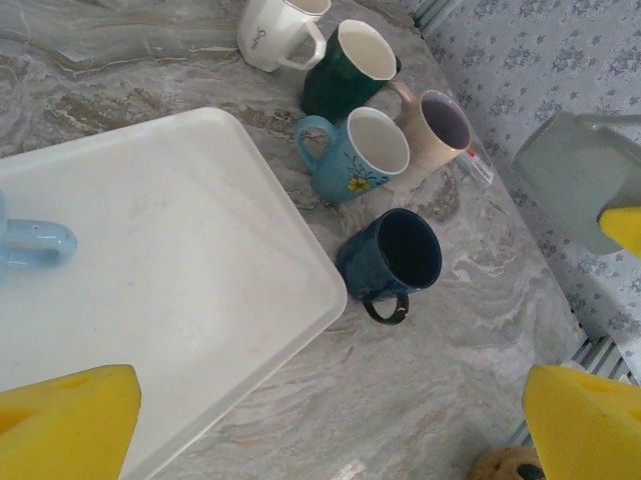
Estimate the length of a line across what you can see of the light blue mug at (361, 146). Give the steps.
Real size ≈ 11.2 cm
Edge pixels: (308, 165), (402, 132)
Apparent size = √((402 − 308)² + (165 − 132)²) = 100 px
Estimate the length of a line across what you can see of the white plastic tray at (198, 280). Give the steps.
Real size ≈ 27.2 cm
Edge pixels: (49, 148), (223, 414)
Apparent size = √((223 − 49)² + (414 − 148)²) = 318 px
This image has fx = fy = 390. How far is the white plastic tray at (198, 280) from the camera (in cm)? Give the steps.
Depth = focal length × real size ÷ apparent size = 390 × 27.2 ÷ 318 = 33.4 cm
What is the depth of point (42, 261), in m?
0.30
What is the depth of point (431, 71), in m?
0.73
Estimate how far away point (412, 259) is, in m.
0.45
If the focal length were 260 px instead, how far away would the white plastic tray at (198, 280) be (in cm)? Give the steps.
Depth = focal length × real size ÷ apparent size = 260 × 27.2 ÷ 318 = 22.2 cm
